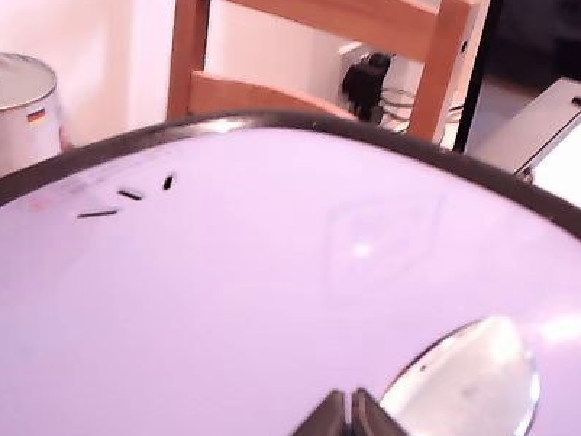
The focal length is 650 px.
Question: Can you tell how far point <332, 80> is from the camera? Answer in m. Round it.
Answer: 1.25 m

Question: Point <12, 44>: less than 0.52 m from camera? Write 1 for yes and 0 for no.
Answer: 0

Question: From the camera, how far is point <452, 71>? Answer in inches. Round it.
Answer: 24 in

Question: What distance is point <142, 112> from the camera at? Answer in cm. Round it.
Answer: 86 cm

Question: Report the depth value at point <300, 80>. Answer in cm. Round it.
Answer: 116 cm

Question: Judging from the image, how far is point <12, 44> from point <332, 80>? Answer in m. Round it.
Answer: 0.68 m

